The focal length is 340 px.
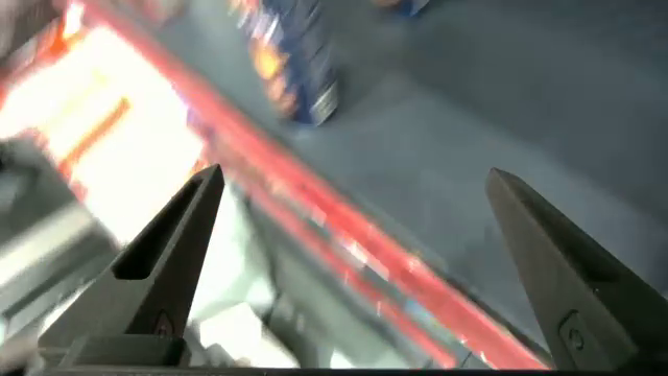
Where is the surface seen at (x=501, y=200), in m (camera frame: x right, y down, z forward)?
(0.057, 0.004, 0.113)

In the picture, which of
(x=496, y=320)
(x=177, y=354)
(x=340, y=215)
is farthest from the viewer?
(x=340, y=215)

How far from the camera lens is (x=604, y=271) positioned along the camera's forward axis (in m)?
0.080

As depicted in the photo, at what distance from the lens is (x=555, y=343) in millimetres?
85

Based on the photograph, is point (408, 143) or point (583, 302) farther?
point (408, 143)

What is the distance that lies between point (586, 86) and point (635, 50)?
0.178 feet

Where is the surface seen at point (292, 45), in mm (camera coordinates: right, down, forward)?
(-30, -113, 269)

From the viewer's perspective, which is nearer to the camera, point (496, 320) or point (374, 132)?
point (496, 320)

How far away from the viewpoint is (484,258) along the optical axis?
0.288 m

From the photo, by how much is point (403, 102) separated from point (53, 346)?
340 mm

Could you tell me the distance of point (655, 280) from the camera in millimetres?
266

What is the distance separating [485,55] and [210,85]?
0.309 m

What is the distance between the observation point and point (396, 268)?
301 mm

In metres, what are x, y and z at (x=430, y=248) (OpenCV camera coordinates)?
(0.087, 0.053, 0.298)

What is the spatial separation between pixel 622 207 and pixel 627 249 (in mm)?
37

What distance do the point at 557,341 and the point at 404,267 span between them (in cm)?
21.6

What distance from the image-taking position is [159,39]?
430 millimetres

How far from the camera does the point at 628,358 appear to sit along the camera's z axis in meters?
0.063

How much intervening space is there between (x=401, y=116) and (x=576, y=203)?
17.8 cm

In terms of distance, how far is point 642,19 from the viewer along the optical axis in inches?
12.31

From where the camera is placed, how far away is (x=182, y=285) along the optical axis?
8.9 centimetres

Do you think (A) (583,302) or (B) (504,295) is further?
(B) (504,295)

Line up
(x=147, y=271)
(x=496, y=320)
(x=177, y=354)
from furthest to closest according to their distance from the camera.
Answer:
1. (x=496, y=320)
2. (x=147, y=271)
3. (x=177, y=354)
